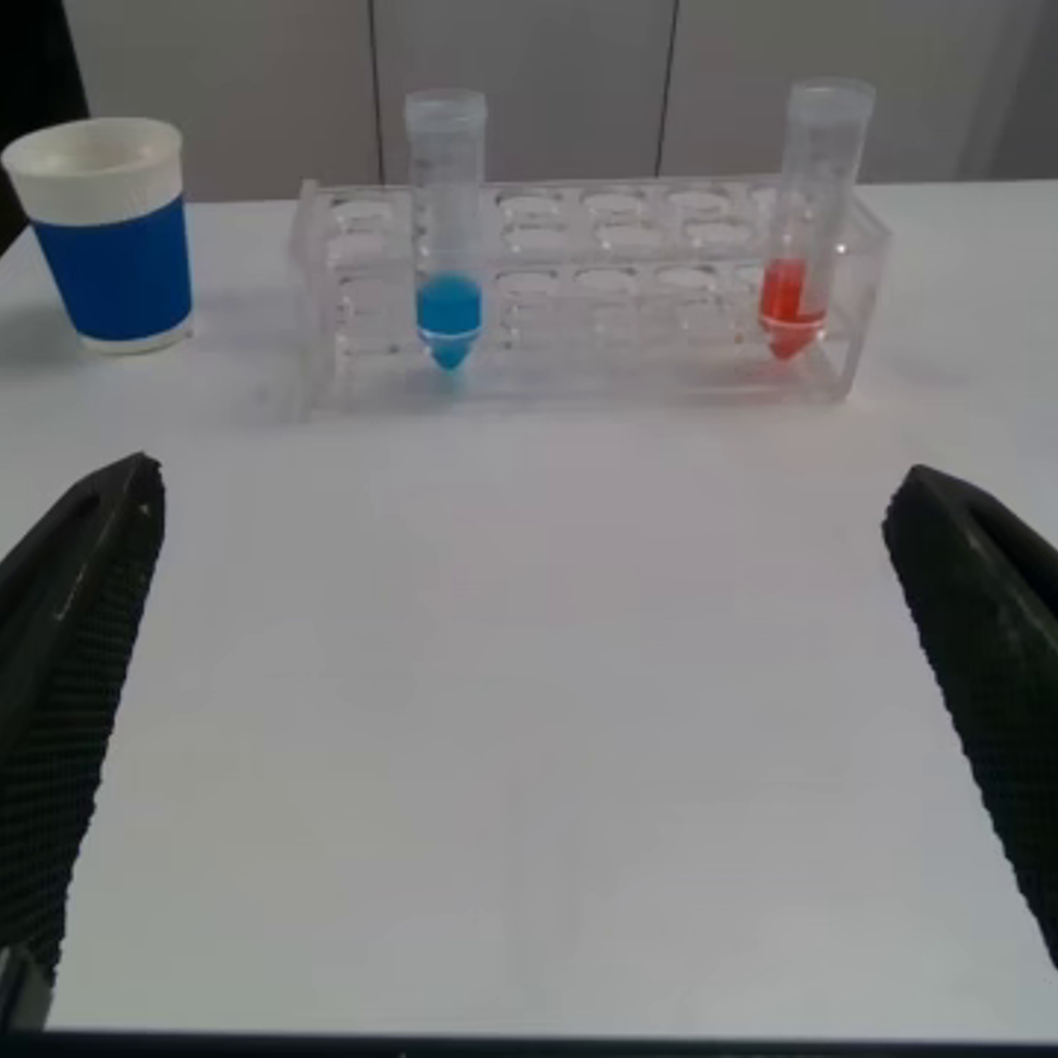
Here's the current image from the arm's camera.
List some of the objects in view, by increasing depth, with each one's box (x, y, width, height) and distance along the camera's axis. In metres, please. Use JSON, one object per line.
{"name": "clear centrifuge tube", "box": [758, 79, 118, 280], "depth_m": 0.356}
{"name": "clear centrifuge tube", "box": [406, 88, 82, 282], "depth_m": 0.358}
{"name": "blue paper cup", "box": [0, 118, 191, 235], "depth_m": 0.405}

